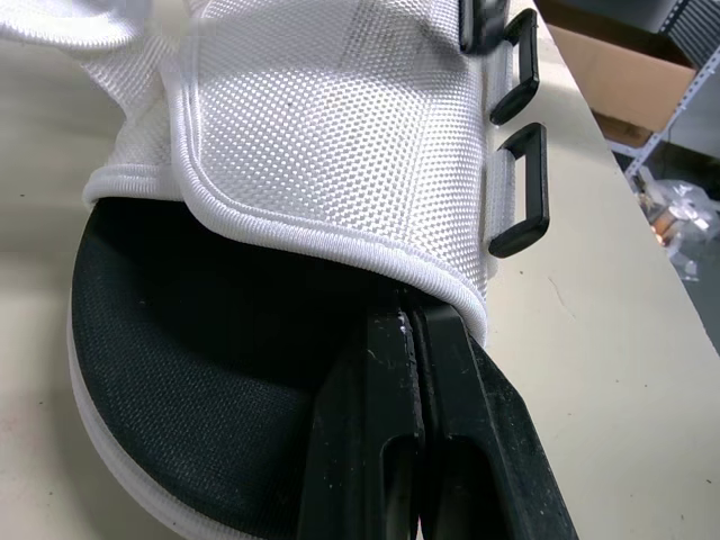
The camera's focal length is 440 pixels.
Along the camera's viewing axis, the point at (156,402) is 8.2 centimetres out.
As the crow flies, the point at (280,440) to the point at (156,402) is 2.4 centimetres.
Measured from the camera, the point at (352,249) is 7.4 centimetres away.
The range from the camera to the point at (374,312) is 7.7 centimetres.
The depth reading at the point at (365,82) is 9.5 centimetres.
